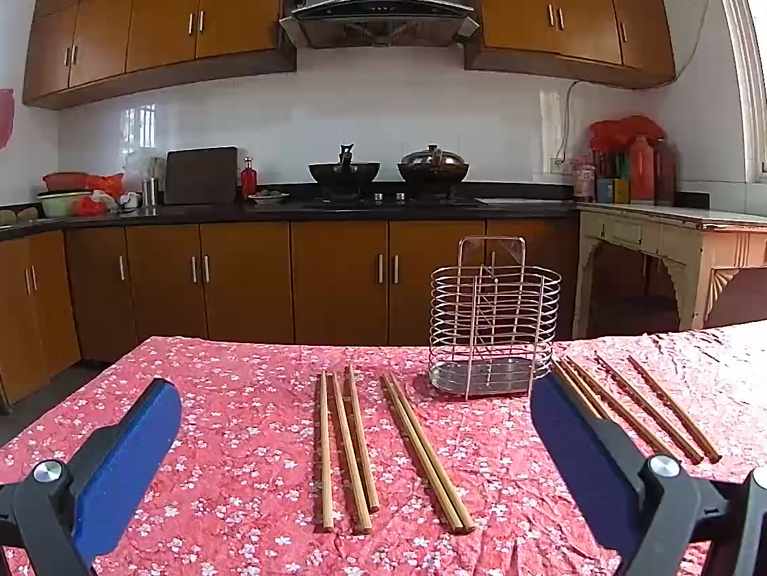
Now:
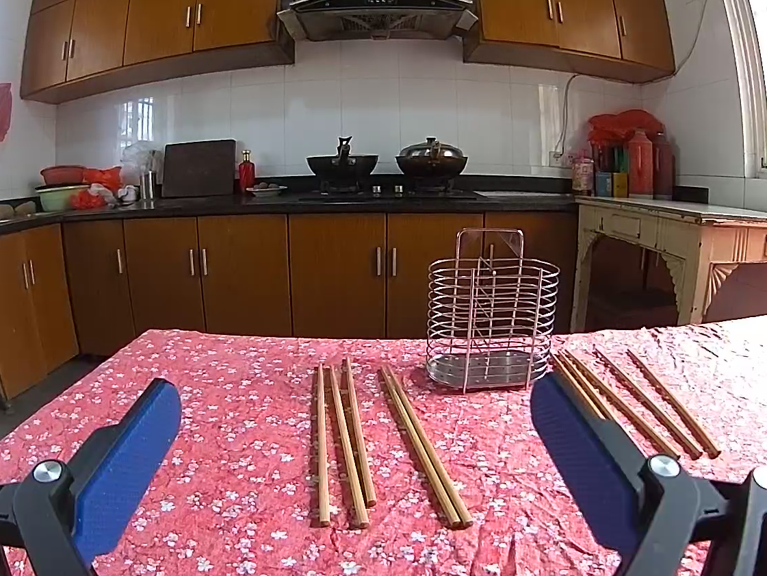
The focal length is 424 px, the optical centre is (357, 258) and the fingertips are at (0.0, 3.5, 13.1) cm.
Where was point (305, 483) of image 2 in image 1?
[308, 489]
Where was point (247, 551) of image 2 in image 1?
[251, 556]
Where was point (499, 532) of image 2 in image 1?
[501, 537]
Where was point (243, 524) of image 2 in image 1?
[247, 529]
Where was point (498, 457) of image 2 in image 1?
[500, 463]
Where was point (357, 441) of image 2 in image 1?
[360, 447]
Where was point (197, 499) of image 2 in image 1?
[201, 505]
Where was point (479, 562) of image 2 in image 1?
[481, 567]
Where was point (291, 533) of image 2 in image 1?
[295, 539]
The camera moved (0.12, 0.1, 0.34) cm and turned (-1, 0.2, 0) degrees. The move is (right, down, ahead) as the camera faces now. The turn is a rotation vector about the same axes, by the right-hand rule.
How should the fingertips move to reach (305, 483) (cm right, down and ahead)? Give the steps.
Match in image 1: (308, 489)
Lens distortion: too large to triangulate
Estimated depth ≈ 29.5 cm
Right of the camera ≈ -4.0 cm
Down from the camera ≈ 17.6 cm
From the fingertips = (right, down, depth) - fingertips = (-4.0, 17.6, 29.5) - (0.0, 3.5, 13.1) = (-4.0, 14.1, 16.4) cm
Between the fingers? no
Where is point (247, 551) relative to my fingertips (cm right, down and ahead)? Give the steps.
Match in image 1: (251, 556)
Lens distortion: too large to triangulate
Estimated depth ≈ 21.8 cm
Right of the camera ≈ -7.1 cm
Down from the camera ≈ 18.8 cm
From the fingertips = (right, down, depth) - fingertips = (-7.1, 18.8, 21.8) - (0.0, 3.5, 13.1) = (-7.1, 15.3, 8.7) cm
Between the fingers? no
